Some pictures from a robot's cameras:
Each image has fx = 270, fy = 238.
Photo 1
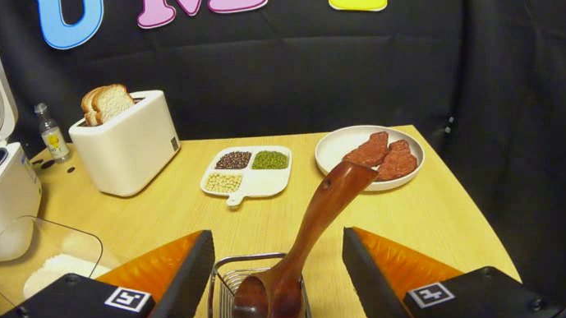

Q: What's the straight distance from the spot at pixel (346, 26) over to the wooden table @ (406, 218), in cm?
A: 52.3 cm.
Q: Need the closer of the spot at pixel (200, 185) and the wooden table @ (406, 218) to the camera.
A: The wooden table @ (406, 218).
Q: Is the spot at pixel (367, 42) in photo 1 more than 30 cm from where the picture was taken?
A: Yep.
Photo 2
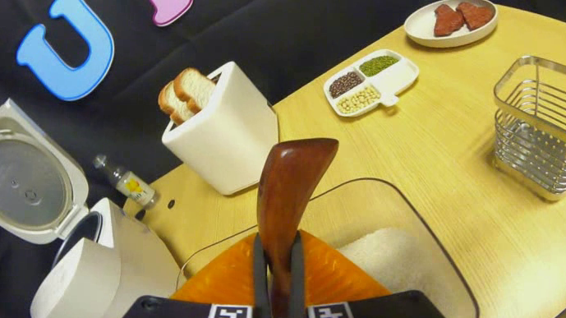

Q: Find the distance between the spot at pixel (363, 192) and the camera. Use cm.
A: 30.7 cm.
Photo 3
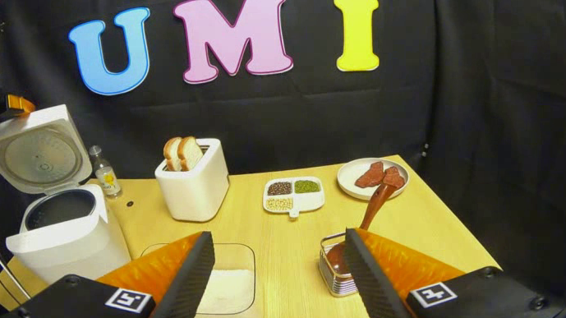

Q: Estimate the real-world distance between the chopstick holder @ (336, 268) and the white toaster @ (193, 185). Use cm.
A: 37.5 cm.
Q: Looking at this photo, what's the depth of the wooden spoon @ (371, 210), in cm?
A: 40.0 cm.
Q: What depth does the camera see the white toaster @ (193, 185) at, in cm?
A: 58.7 cm.
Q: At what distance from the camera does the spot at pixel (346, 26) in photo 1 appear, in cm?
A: 57.1 cm.
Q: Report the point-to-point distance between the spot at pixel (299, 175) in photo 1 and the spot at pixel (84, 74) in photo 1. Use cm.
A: 72.5 cm.
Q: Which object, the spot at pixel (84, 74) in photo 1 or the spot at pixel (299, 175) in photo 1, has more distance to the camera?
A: The spot at pixel (84, 74) in photo 1.
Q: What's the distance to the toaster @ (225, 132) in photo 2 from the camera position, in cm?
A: 36.5 cm.
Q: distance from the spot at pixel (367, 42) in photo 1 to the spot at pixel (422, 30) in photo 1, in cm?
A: 17.7 cm.
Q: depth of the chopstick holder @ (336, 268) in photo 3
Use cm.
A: 38.9 cm.
